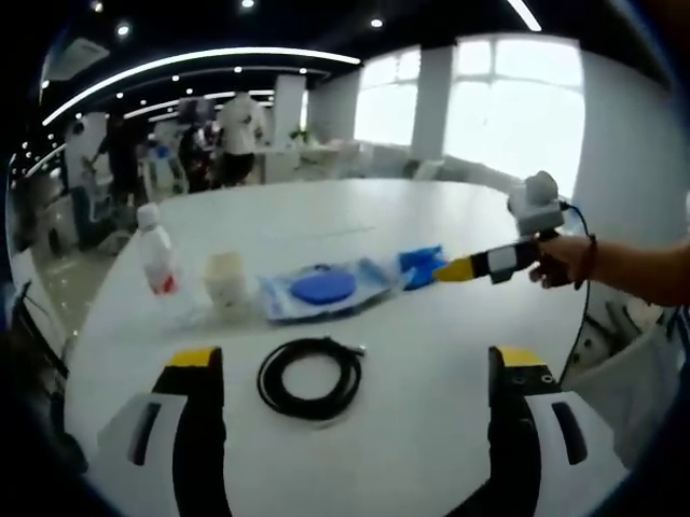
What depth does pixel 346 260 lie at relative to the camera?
1.531 feet

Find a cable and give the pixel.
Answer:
[313,377]

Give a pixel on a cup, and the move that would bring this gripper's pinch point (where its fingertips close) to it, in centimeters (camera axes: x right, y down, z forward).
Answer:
[226, 283], offset (-15.9, -1.2, 13.3)

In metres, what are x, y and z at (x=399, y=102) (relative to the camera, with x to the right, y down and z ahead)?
(0.737, -2.467, 3.131)

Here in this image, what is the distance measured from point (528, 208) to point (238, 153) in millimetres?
2631

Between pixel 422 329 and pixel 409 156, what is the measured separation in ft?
8.400

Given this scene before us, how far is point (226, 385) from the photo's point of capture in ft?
0.656

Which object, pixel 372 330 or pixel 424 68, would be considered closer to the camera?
pixel 372 330

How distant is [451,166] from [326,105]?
13.839 feet

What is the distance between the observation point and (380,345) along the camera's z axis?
0.285 meters

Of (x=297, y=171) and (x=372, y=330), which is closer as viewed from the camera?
(x=372, y=330)

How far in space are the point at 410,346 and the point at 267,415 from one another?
0.200m

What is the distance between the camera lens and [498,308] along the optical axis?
0.360 metres

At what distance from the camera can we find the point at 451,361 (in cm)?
26.2

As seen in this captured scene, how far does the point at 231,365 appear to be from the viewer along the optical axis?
0.738 ft

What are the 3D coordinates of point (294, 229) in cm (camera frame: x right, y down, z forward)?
(-15.3, -6.0, 57.5)

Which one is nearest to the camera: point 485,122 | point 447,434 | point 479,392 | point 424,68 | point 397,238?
point 447,434

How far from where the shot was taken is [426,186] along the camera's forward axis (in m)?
1.264

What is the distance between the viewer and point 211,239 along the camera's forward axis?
493 mm
